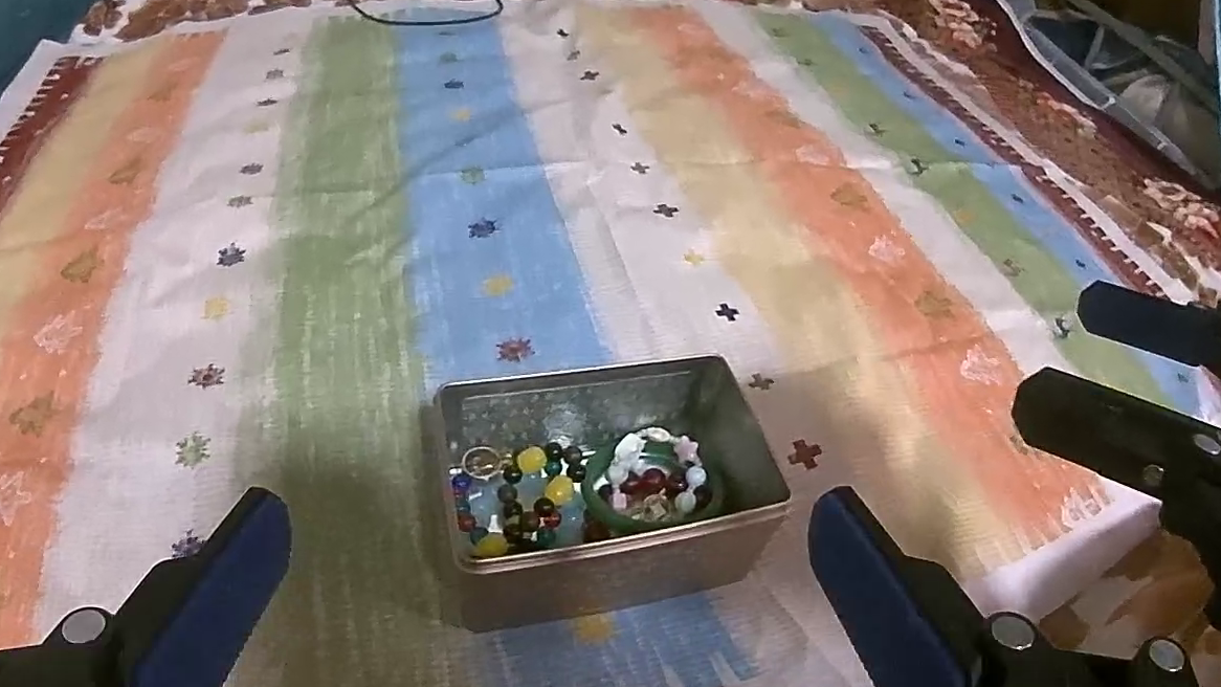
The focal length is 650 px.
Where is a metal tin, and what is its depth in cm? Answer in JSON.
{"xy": [696, 399], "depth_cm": 32.2}
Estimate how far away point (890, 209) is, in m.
0.53
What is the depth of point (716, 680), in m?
0.23
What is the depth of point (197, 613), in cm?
7.4
